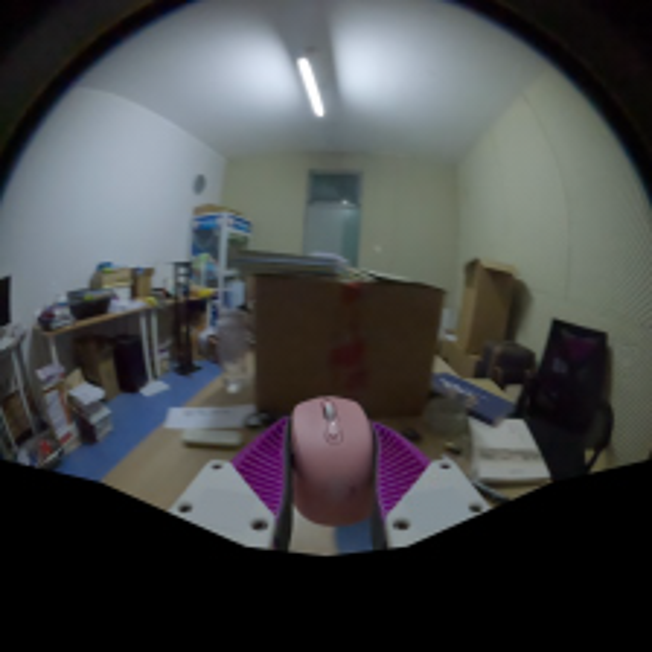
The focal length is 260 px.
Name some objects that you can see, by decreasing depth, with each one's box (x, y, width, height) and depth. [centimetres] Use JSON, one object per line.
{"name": "brown cardboard box", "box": [440, 341, 40, 37], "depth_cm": 200.0}
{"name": "brown cardboard box", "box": [131, 268, 23, 29], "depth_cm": 199.1}
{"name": "brown cardboard box", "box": [457, 259, 58, 96], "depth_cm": 183.9}
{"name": "black bag", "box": [477, 341, 59, 46], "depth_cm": 149.4}
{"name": "clear plastic bottle", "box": [218, 309, 29, 84], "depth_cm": 61.4}
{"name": "blue book", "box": [431, 373, 84, 52], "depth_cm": 55.8}
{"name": "brown cardboard box", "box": [256, 274, 186, 145], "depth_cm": 53.1}
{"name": "white paper sheet", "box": [166, 405, 90, 26], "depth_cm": 53.0}
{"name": "clear glass jar", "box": [422, 396, 50, 76], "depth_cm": 49.2}
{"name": "white book", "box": [469, 416, 81, 67], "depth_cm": 36.8}

